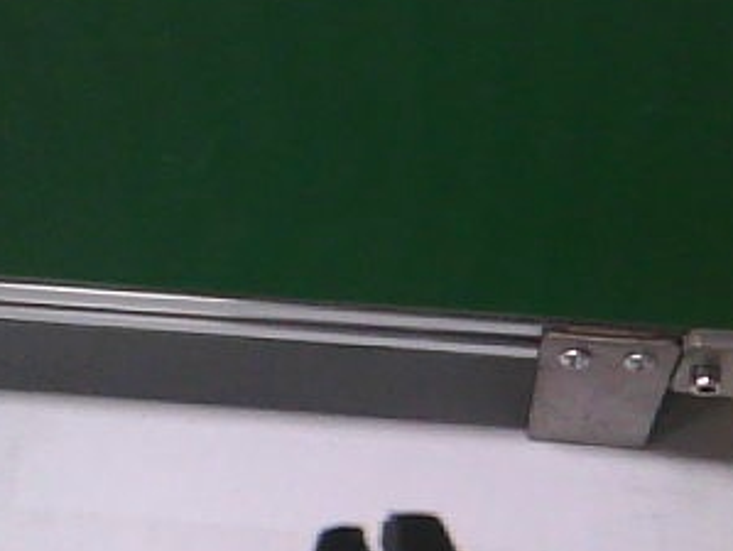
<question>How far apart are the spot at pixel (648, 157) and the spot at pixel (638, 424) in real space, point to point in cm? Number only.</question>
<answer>7.4</answer>
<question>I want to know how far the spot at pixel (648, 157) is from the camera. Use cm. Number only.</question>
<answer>31.0</answer>
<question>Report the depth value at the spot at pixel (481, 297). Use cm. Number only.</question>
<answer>29.4</answer>
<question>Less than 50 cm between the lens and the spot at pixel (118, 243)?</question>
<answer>yes</answer>
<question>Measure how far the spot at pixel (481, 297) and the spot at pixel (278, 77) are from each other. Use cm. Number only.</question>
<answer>8.6</answer>
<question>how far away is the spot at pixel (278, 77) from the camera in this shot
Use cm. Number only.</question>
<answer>32.8</answer>
